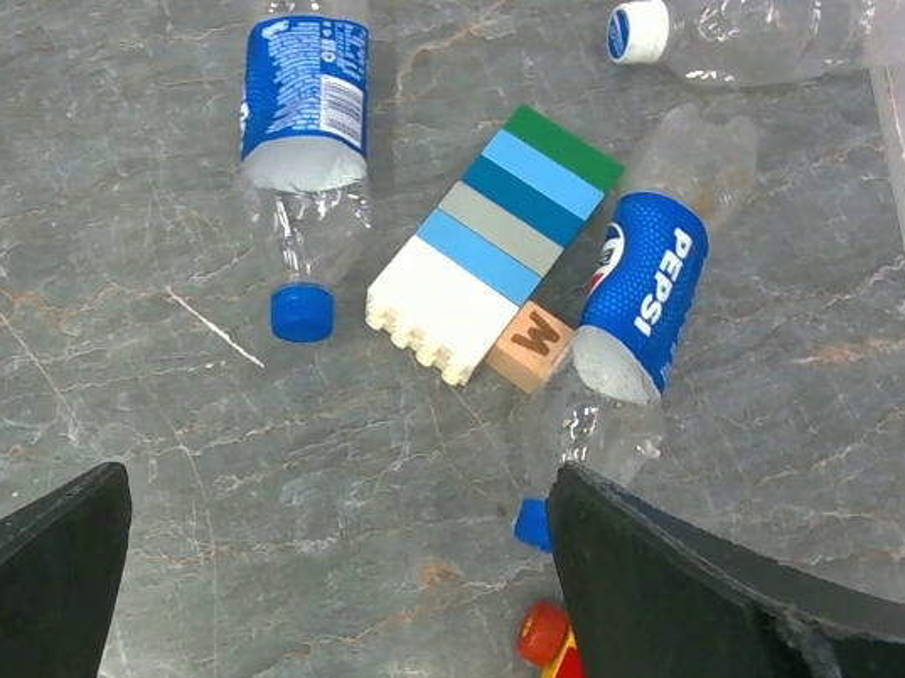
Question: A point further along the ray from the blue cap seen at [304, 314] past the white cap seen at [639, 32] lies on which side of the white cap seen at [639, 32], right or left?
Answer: right

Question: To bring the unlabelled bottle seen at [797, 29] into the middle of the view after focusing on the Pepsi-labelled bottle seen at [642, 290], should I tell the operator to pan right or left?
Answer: right

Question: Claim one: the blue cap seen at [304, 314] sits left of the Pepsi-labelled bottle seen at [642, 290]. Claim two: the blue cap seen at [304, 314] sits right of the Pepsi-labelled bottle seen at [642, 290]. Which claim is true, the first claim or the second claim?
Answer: the first claim

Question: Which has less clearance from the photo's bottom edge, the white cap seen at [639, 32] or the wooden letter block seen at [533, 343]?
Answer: the wooden letter block

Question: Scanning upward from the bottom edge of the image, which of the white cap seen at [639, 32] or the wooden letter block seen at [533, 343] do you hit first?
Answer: the wooden letter block

